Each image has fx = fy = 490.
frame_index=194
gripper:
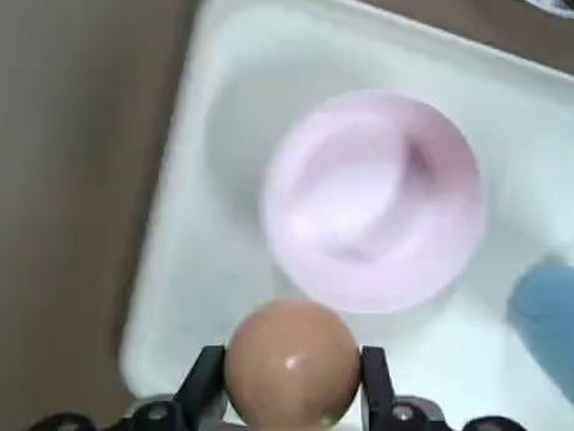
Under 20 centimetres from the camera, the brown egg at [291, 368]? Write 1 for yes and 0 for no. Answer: 1
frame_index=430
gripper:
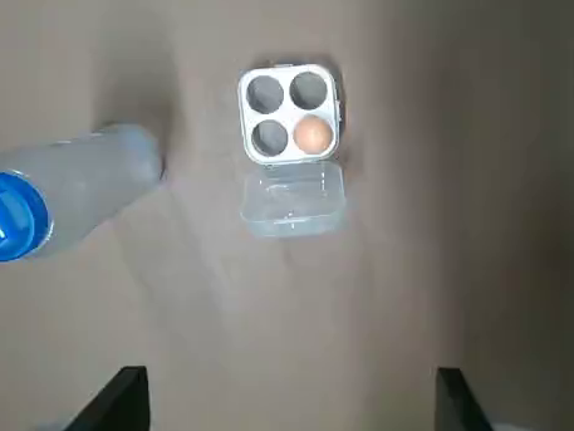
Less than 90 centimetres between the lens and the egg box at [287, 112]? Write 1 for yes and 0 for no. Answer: 1
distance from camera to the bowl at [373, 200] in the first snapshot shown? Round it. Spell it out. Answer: Twenty-eight centimetres.
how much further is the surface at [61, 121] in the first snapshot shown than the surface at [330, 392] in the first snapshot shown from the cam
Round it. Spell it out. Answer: Fourteen centimetres.
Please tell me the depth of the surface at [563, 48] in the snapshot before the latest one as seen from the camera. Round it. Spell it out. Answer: Twenty-eight centimetres.
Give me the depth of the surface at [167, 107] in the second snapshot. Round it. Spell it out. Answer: Fifty-six centimetres.
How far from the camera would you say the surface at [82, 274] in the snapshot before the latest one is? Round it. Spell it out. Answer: Thirty centimetres.
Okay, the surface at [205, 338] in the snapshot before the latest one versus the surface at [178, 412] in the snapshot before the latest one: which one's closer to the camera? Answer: The surface at [178, 412] in the snapshot before the latest one.
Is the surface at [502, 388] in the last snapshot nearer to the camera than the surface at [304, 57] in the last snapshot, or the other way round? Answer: The surface at [304, 57] in the last snapshot.
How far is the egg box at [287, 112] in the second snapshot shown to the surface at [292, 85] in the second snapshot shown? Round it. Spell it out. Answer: Three centimetres.
